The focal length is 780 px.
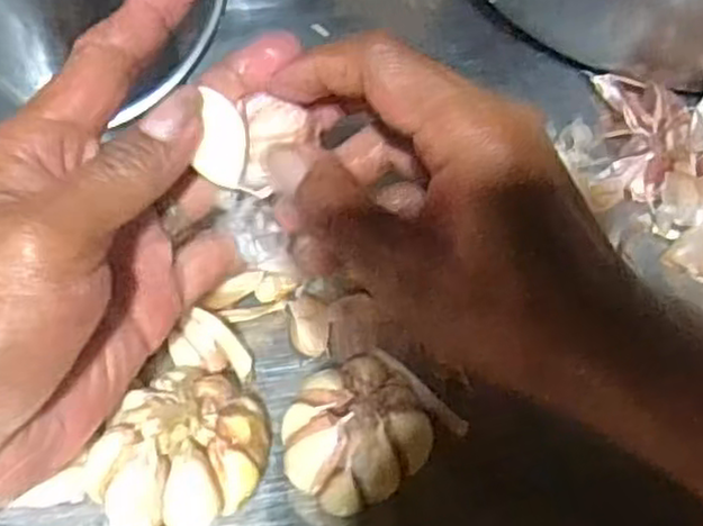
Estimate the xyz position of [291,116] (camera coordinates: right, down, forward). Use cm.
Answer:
(-1.9, -4.9, 25.8)

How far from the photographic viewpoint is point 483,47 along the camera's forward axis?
424 mm

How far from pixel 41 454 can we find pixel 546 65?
303mm

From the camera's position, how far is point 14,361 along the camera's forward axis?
8.23 inches

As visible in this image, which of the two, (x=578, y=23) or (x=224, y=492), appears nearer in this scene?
(x=224, y=492)

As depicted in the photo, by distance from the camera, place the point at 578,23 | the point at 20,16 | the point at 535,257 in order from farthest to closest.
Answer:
the point at 578,23
the point at 20,16
the point at 535,257

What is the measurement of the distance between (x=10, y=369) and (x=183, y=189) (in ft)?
0.256

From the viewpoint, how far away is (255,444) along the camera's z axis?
0.264 meters

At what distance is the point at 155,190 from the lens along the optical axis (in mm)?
232

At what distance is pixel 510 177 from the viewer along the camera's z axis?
0.215 metres

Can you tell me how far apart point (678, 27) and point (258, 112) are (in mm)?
229

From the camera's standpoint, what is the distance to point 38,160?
0.233m

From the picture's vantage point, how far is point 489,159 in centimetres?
21.5

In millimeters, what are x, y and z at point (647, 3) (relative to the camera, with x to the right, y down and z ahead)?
(149, -131, 370)

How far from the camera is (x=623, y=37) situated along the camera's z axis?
38.2 cm

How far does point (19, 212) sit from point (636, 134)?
269 mm

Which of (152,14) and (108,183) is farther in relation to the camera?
(152,14)

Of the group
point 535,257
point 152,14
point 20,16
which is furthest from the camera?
point 20,16

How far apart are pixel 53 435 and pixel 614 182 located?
0.791 ft

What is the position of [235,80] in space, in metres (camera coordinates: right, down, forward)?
(-0.038, -0.061, 0.260)

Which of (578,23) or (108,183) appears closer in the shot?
(108,183)

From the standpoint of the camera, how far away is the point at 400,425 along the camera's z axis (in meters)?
0.255
